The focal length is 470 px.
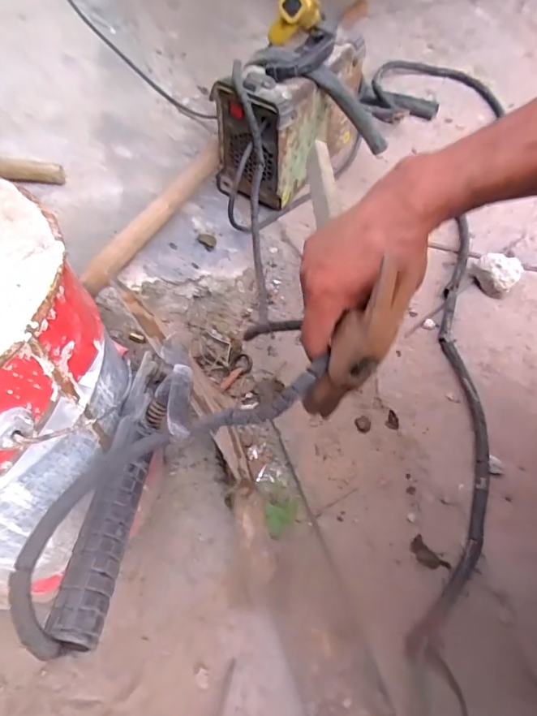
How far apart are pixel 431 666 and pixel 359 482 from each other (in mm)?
203

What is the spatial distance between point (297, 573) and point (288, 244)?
52.8 centimetres

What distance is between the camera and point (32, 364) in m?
0.308

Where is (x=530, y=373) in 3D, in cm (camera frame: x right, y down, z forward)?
(36.5, 2.2, 65.6)

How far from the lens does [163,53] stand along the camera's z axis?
1.211 meters

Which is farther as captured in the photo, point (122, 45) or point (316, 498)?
point (122, 45)

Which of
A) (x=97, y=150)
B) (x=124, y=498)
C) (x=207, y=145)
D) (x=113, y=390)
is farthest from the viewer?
(x=207, y=145)

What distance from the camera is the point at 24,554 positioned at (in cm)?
29.0

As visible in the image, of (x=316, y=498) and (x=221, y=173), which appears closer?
(x=316, y=498)

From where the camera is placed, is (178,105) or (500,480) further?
(178,105)

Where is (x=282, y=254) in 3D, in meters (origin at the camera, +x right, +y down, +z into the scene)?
(0.025, -0.180, 0.815)

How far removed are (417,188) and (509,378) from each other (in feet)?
1.416

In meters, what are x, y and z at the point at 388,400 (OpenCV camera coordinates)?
(0.166, 0.059, 0.652)

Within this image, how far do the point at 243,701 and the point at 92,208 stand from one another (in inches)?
28.50

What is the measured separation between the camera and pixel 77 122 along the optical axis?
93.9 cm

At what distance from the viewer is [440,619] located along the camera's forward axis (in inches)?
20.01

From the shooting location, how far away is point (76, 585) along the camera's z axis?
0.320 m

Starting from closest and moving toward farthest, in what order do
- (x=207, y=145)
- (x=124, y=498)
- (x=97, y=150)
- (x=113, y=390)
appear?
(x=124, y=498) < (x=113, y=390) < (x=97, y=150) < (x=207, y=145)

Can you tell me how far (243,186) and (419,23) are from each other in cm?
84.2

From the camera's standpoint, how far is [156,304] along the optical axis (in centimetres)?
73.1

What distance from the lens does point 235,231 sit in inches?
32.38

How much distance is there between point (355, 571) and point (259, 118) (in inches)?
26.04

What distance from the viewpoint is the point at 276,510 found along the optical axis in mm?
533
